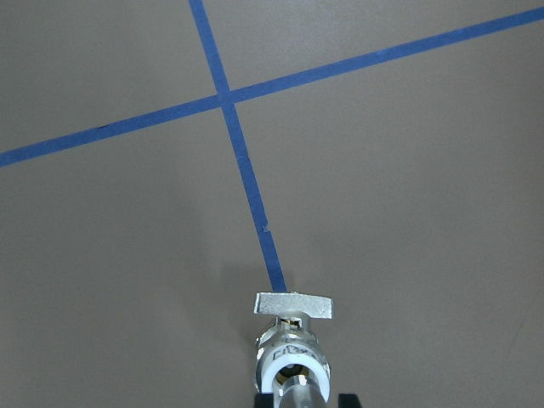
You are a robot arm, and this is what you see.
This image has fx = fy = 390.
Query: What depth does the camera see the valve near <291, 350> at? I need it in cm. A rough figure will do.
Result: 20 cm
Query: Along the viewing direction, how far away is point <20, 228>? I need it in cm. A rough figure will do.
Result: 28 cm
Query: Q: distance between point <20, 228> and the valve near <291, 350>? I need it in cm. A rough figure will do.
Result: 22 cm
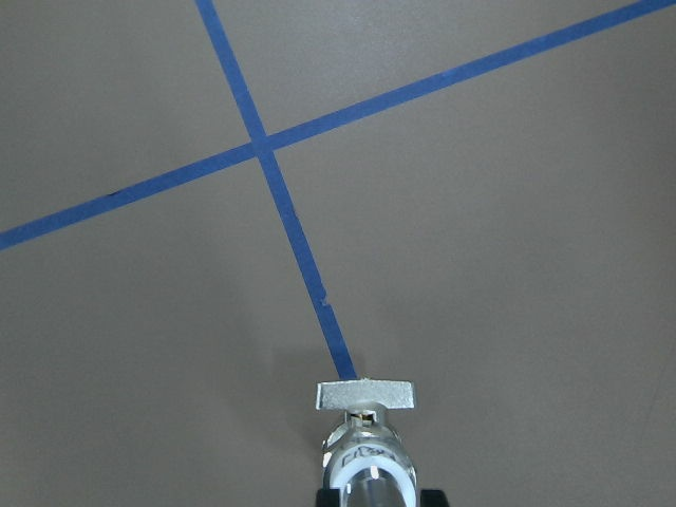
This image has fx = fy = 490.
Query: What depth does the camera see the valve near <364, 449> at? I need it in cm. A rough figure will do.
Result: 21 cm
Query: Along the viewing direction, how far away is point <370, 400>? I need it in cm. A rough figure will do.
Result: 24 cm
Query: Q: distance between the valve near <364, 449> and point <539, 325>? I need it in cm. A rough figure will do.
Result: 14 cm
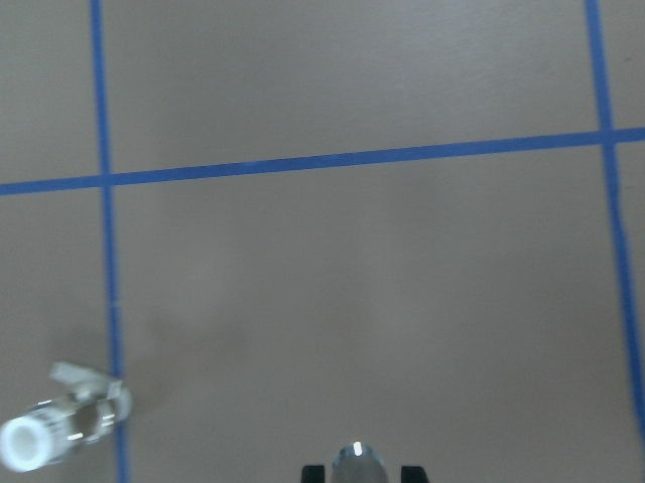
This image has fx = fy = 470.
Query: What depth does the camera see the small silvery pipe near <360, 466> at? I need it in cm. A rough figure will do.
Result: 17 cm
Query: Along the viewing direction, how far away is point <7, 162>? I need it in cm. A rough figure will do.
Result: 40 cm
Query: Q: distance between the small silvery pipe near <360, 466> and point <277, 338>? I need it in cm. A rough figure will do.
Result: 19 cm
